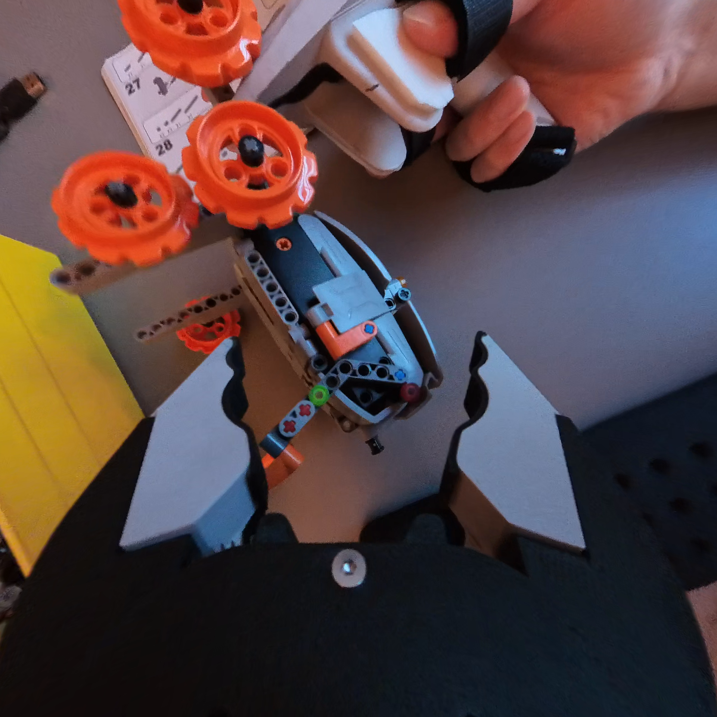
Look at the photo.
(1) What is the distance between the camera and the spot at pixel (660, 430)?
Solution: Around 6.4 inches.
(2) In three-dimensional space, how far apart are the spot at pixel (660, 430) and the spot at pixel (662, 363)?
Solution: Just about 1.7 inches.
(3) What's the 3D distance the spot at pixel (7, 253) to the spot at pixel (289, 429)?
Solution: They're about 9.2 inches apart.
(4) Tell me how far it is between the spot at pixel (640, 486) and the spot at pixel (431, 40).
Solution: Best guess: 9.1 inches.
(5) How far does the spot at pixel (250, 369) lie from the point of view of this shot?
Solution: Maybe 8.5 inches.
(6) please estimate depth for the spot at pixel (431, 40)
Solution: About 4.2 inches.
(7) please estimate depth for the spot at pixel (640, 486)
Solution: About 6.5 inches from the camera.
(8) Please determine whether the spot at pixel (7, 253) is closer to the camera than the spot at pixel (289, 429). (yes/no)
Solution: No.
